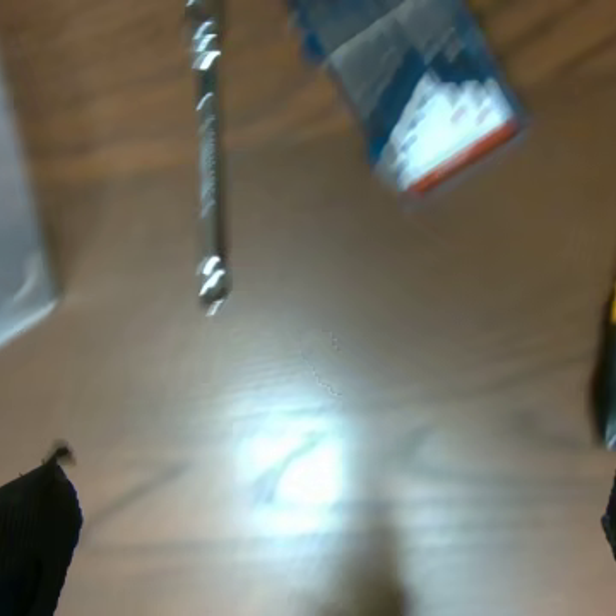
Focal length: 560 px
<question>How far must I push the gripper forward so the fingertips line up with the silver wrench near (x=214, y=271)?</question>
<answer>231 mm</answer>
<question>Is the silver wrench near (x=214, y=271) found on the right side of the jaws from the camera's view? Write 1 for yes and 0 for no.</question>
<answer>0</answer>
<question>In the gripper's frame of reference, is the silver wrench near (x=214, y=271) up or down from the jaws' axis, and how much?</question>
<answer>down 45 mm</answer>
